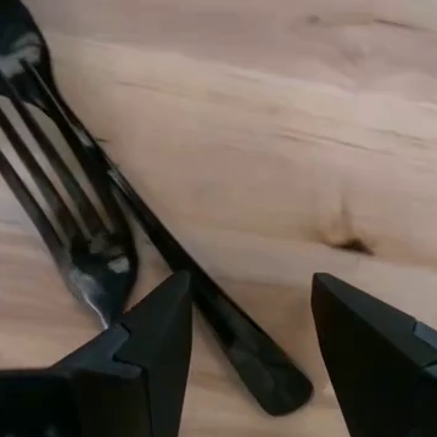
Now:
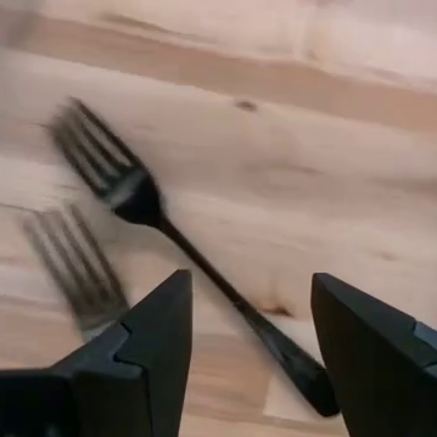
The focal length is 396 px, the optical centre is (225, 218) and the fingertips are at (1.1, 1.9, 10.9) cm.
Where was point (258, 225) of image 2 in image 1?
[325, 114]
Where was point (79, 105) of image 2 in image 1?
out of view
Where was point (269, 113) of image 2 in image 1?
out of view
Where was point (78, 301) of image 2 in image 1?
[54, 231]
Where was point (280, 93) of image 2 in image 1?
out of view
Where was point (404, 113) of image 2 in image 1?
out of view
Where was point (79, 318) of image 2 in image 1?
[56, 254]
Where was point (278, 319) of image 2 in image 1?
[347, 259]
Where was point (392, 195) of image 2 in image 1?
out of view
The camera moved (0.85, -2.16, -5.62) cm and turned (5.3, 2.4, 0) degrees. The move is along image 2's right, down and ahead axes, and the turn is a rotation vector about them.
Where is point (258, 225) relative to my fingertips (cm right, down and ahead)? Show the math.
Same point in image 1: (325, 114)
Lens distortion: small
Without the rotation = (325, 114) rotated by (-5.3, -2.4, 0) degrees = (306, 153)
Disparity in y = 153 - 225 = -72 px
Pixels from centre = 153 - 218 = -65 px
Depth = (focal length * move down - pixels from centre * move ahead) / disparity = (396 * (-2.16) - (-65) * (-5.62)) / (-72) = (-855.36 - 365.3) / (-72) = -1220.66 / (-72) = 17.0 cm
Right of the camera = (x - centre x) * depth / focal length = (258 - 225) * 17.0 / 396 = 1.4 cm
Down from the camera = (y - centre y) * depth / focal length = (225 - 218) * 17.0 / 396 = 0.3 cm
From the fingertips = (right, down, depth) - fingertips = (1.4, 0.3, 17.0) - (1.1, 1.9, 10.9) = (0.3, -1.6, 6.1) cm
Between the fingers? no
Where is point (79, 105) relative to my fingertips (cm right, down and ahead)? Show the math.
Same point in image 1: out of view, so can't triangulate
Estimated depth ≈ 16.4 cm
Right of the camera = (x - centre x) * depth / focal length = (79 - 225) * 16.4 / 396 = -6.0 cm
Down from the camera = (y - centre y) * depth / focal length = (105 - 218) * 16.4 / 396 = -4.7 cm
From the fingertips = (right, down, depth) - fingertips = (-6.0, -4.7, 16.4) - (1.1, 1.9, 10.9) = (-7.1, -6.6, 5.5) cm
Between the fingers? no
